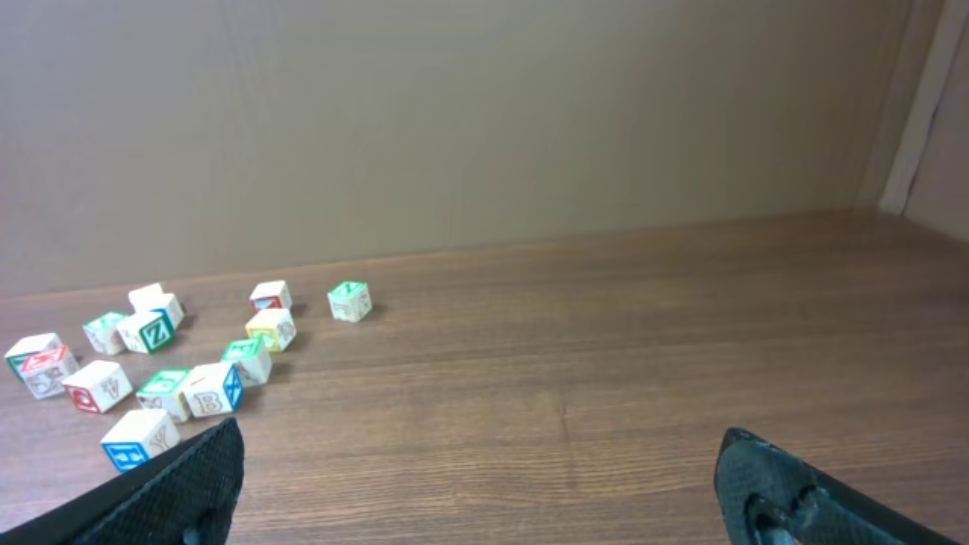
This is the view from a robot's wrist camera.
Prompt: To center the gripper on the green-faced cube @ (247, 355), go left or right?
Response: left

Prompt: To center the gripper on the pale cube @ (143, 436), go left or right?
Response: left

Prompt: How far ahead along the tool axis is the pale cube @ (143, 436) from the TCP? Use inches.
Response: roughly 7.1in

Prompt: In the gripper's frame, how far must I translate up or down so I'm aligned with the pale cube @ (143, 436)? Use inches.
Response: down by 6.6in

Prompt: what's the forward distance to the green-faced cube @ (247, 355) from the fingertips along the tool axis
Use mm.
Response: roughly 268mm

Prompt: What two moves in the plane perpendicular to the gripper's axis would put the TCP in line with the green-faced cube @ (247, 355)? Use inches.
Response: left by 7.7in, down by 6.3in

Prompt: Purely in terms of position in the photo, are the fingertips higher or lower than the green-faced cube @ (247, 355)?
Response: lower

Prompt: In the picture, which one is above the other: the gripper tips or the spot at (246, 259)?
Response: the spot at (246, 259)

